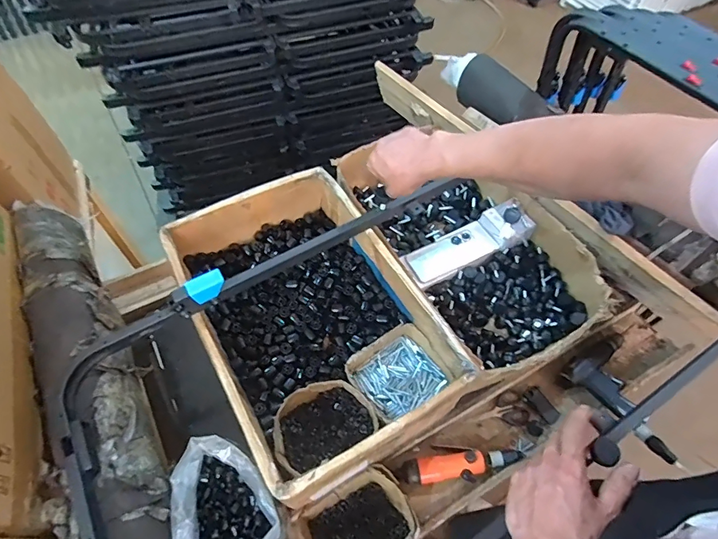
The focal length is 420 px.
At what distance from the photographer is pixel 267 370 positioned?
0.777 metres

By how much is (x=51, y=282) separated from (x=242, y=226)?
1.116ft

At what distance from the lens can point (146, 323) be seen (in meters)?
0.633

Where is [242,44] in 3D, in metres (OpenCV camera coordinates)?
(-0.356, -0.685, 1.288)

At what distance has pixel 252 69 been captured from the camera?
1362mm

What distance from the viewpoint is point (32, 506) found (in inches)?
21.67

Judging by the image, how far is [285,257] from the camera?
71.6 cm

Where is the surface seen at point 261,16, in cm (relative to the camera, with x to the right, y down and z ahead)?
(-28.3, -73.0, 122.3)

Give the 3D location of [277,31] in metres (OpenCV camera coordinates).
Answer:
(-0.257, -0.749, 1.334)

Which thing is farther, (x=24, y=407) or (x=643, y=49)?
(x=643, y=49)

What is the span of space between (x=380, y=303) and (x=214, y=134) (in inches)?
42.12

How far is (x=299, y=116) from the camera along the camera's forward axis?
64.64 inches

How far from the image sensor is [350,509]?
2.331ft

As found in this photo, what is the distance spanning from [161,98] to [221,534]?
1.272m

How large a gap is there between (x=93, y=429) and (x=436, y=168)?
0.577 metres

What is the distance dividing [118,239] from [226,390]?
891 millimetres

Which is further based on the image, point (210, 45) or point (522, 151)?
point (210, 45)

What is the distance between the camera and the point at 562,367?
84.9 centimetres

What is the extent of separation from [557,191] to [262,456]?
49.8 cm

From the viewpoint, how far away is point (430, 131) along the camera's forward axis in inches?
40.55

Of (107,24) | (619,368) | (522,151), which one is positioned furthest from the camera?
(107,24)

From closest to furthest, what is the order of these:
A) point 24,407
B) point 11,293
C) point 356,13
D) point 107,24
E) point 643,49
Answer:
point 24,407
point 11,293
point 643,49
point 107,24
point 356,13

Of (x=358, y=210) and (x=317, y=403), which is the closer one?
(x=317, y=403)
